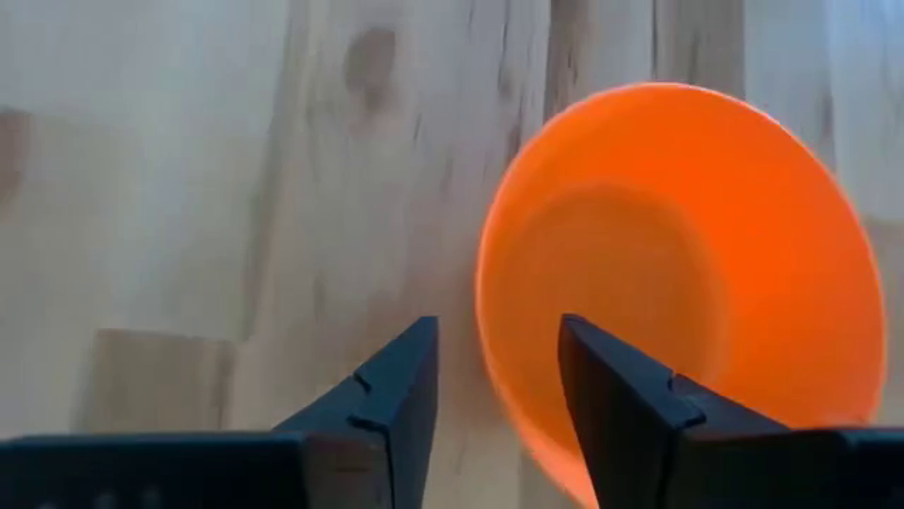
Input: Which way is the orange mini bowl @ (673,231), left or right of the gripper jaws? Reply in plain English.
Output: Hmm, right.
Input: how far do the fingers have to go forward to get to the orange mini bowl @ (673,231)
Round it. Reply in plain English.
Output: 0.06 meters more.
